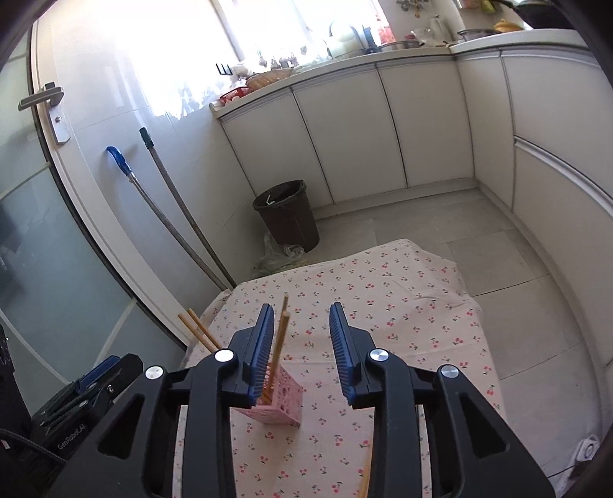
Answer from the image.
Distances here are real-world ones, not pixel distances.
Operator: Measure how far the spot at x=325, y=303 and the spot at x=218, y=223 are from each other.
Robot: Approx. 650 millimetres.
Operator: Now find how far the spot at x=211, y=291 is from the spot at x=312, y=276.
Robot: Approx. 446 millimetres.
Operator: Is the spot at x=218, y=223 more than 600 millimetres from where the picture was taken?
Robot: Yes.
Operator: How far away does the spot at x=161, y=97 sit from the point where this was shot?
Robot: Approx. 651 millimetres.
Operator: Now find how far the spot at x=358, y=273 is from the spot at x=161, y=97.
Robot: Approx. 950 millimetres.
